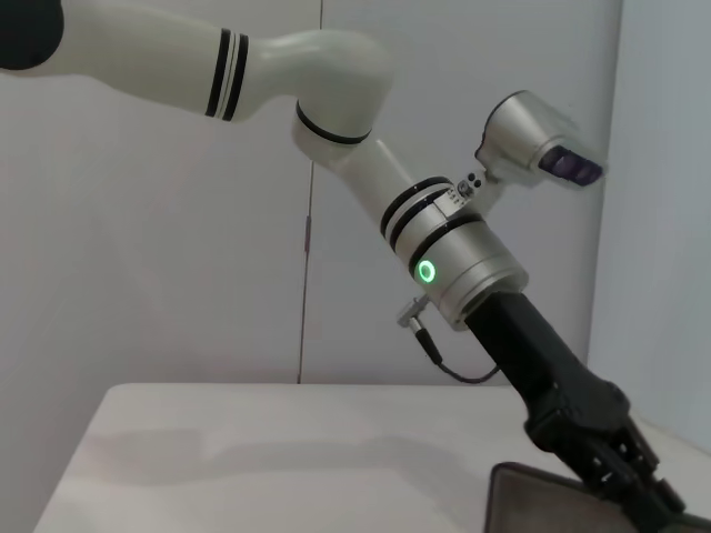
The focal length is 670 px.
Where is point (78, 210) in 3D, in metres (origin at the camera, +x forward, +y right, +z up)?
(0.722, -0.303, 0.062)

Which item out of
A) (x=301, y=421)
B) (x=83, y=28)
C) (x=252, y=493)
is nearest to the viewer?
(x=83, y=28)

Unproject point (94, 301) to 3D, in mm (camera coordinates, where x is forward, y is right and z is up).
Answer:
(736, -291, -36)

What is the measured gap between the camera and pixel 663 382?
69.5 cm

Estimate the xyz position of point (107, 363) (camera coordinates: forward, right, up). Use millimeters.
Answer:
(747, -282, -105)

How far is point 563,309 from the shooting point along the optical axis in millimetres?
822

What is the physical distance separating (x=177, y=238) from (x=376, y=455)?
1.072 feet

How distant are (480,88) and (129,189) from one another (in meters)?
0.41

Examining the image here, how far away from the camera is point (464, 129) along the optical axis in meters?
0.78

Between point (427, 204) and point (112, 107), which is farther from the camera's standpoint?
point (112, 107)

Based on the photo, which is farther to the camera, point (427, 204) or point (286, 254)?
point (286, 254)

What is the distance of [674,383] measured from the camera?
2.231ft

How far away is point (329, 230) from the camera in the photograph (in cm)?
76.9

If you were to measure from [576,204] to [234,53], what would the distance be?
534 mm

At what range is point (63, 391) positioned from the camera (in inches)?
29.29

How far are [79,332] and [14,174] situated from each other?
7.03 inches

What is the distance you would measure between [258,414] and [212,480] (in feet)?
0.47

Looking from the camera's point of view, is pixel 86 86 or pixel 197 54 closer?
pixel 197 54

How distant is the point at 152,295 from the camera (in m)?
0.74

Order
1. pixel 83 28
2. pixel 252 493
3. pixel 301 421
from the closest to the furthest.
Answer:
pixel 83 28, pixel 252 493, pixel 301 421

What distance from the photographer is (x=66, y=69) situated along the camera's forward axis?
368 mm

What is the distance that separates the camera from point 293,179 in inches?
29.66

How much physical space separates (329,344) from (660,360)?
356 mm
